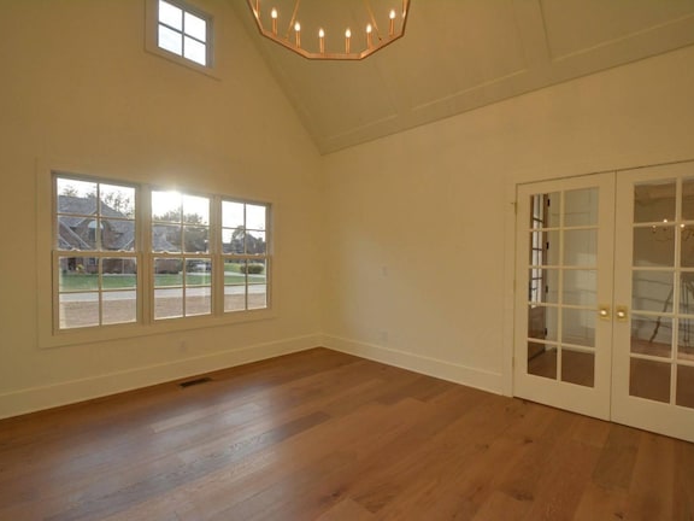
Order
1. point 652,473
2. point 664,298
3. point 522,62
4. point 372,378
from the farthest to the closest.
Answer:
point 372,378
point 522,62
point 664,298
point 652,473

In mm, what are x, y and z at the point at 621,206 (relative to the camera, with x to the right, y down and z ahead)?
(2308, -450, 2819)

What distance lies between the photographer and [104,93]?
11.4ft

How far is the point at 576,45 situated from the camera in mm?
2878

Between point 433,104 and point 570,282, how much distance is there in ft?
7.83

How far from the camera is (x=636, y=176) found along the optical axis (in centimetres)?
275

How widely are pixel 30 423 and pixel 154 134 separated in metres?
2.88

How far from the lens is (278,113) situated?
491 centimetres

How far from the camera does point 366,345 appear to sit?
4790 mm

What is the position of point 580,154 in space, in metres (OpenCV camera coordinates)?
(2.09, -0.94, 3.01)

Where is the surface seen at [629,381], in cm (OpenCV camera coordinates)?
(236, 101, 279)

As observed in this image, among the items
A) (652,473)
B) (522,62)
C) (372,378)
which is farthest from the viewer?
(372,378)

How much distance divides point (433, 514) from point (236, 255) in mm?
3623

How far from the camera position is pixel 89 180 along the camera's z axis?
350 cm

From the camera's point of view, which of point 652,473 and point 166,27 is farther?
point 166,27

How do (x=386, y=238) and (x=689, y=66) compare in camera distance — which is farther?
(x=386, y=238)

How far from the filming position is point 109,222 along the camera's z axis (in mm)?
3608

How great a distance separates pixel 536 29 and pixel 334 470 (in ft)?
12.6

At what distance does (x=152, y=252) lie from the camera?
3833 millimetres

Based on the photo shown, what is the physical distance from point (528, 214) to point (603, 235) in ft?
2.12

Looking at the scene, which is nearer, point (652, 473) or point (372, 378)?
point (652, 473)

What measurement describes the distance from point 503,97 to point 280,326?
155 inches

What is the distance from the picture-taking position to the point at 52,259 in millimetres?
3264
